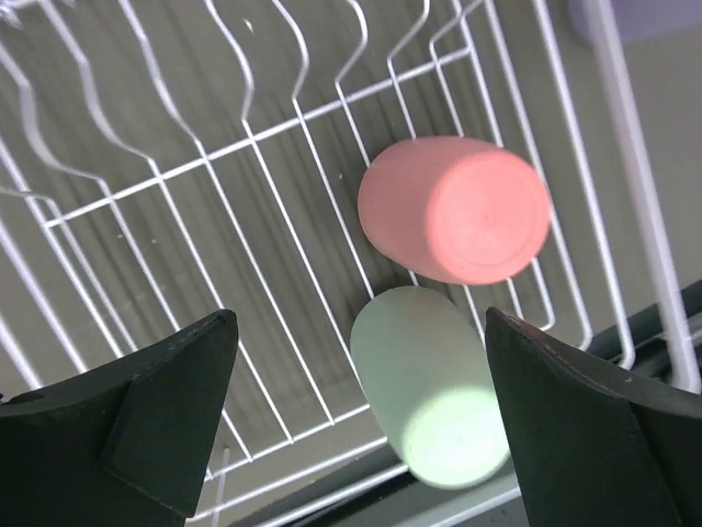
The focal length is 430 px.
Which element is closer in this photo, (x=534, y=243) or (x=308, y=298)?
(x=534, y=243)

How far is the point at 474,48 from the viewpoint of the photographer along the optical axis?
274 millimetres

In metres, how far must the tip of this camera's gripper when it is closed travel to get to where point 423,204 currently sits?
0.052

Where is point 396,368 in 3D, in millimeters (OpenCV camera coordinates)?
(19, 51, 208)

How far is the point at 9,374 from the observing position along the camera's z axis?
11.14 inches

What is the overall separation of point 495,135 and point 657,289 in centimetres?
17.7

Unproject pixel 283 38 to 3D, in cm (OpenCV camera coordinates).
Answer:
(-4.5, -13.7, 25.9)

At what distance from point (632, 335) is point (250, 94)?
0.328 m

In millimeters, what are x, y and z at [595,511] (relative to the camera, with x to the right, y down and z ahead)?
(45, 46, 80)

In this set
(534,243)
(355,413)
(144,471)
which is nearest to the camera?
(144,471)

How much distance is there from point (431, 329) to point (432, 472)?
0.067m

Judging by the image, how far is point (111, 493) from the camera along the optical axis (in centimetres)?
7.7

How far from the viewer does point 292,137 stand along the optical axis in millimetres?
267

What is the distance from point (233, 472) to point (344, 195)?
0.715ft

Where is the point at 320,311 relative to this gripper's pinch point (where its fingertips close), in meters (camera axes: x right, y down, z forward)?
(-0.025, 0.013, 0.144)

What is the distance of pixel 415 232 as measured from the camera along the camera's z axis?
0.175 metres

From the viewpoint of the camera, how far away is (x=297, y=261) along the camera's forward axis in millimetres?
284

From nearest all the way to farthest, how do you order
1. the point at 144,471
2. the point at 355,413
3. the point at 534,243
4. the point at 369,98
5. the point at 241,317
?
the point at 144,471
the point at 534,243
the point at 369,98
the point at 241,317
the point at 355,413

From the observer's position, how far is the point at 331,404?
308mm

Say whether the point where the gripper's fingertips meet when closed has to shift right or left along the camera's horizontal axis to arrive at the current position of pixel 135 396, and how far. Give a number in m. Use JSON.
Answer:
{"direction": "left", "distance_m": 0.045}

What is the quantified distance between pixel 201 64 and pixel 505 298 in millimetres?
252

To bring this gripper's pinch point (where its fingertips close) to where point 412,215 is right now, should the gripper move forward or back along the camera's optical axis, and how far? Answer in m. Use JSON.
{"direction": "forward", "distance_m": 0.026}

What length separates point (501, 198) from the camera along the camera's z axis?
16.3 cm

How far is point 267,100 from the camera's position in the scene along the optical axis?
0.866 ft

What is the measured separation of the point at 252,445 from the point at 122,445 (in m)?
0.251

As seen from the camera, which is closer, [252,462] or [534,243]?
[534,243]
